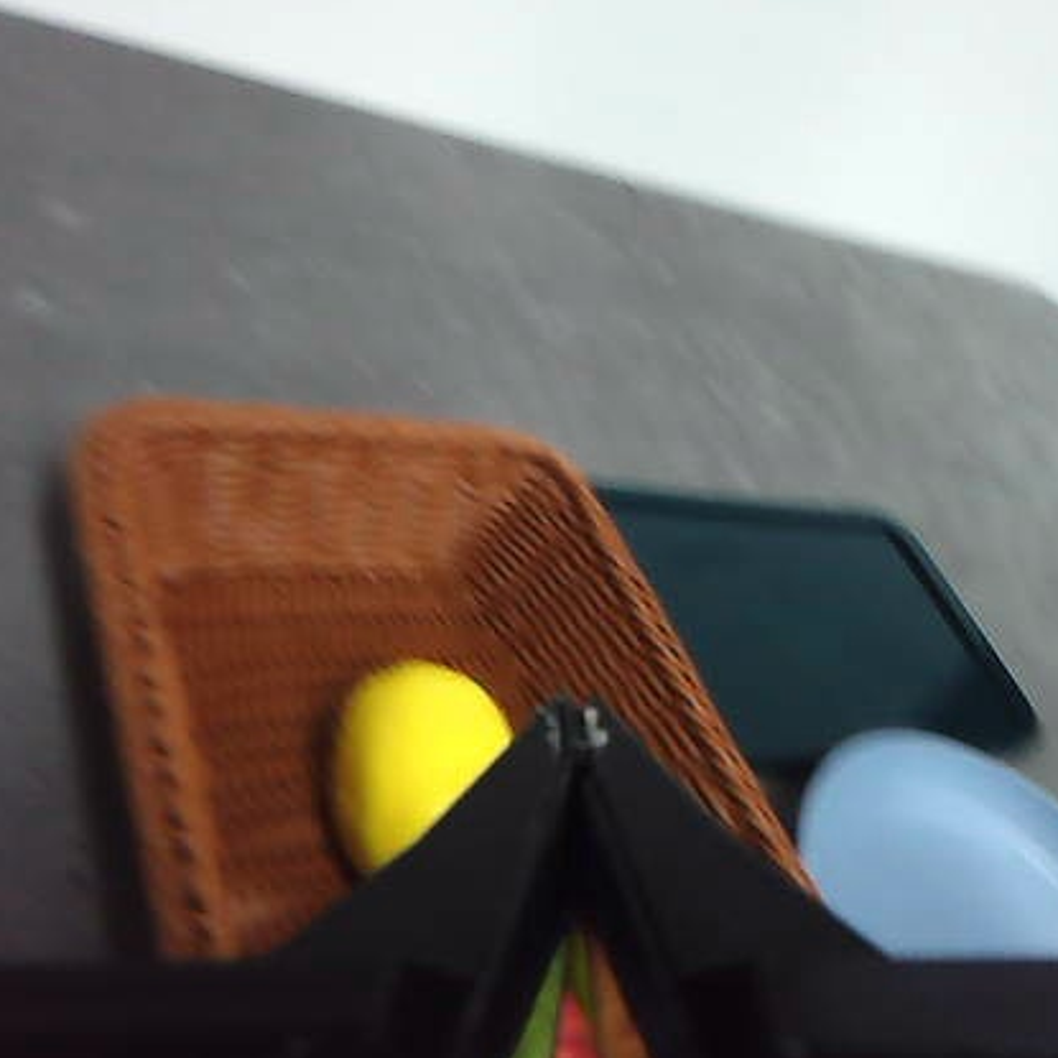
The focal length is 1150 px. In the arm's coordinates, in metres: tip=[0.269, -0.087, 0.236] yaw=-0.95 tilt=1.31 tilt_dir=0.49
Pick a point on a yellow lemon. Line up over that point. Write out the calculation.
Yellow lemon: at (411, 758)
Going straight down, the gripper lands: below the picture
Offset right in the picture ≈ 0.026 m
Offset up in the picture ≈ 0.130 m
Picture right, in the arm's axes = (cos(yaw), sin(yaw)) = (cos(-0.95), sin(-0.95)) = (0.582, -0.813)
Picture up, in the arm's axes = (-sin(yaw), cos(yaw)) = (0.813, 0.582)
Move = offset right * picture right + offset up * picture up = 0.026 * (0.582, -0.813) + 0.130 * (0.813, 0.582) = (0.121, 0.055) m
Goal = tip + move = (0.269, -0.087) + (0.121, 0.055) = (0.390, -0.032) m
Distance to move = sqrt(0.121^2 + 0.055^2) = 0.133 m
Lined up already (within 0.02 m)? 0.133 >= 0.02, so no
